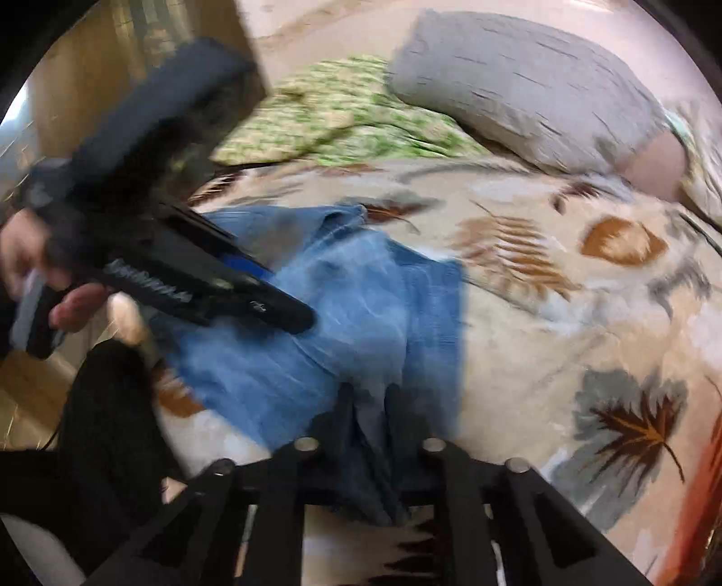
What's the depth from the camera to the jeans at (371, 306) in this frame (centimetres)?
16.7 centimetres
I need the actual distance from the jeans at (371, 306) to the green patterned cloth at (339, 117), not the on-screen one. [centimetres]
48.7 centimetres
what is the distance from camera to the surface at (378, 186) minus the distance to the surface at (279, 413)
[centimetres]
23.5 centimetres
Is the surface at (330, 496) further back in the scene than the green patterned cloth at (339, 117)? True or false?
false
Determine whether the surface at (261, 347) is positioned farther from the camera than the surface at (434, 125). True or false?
false
